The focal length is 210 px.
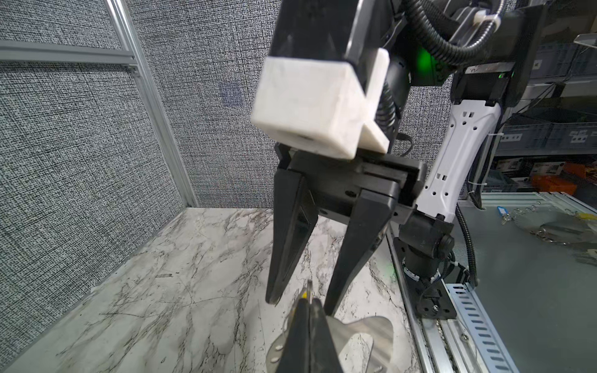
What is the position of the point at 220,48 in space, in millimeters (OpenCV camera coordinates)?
(-249, -385, 594)

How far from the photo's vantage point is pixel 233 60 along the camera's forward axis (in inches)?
23.81

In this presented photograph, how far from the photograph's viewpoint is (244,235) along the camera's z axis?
24.42 inches

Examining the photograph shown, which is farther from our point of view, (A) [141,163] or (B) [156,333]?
(A) [141,163]

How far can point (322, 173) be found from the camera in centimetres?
13.3

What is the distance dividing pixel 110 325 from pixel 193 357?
21.3 cm

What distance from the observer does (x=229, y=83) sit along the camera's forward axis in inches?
24.96

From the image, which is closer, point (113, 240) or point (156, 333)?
point (156, 333)

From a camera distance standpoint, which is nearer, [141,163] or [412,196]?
[412,196]

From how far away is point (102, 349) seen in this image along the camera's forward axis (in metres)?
0.382

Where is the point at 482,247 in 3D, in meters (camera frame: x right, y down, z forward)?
(0.428, 0.126, 0.508)

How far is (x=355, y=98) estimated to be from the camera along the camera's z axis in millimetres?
64

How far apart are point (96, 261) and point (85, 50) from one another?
0.487 m

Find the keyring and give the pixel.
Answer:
[378,329]

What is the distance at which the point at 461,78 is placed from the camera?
0.353m

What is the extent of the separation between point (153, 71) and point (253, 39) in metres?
0.345

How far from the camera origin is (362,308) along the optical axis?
0.408 m

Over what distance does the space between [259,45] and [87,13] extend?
421mm
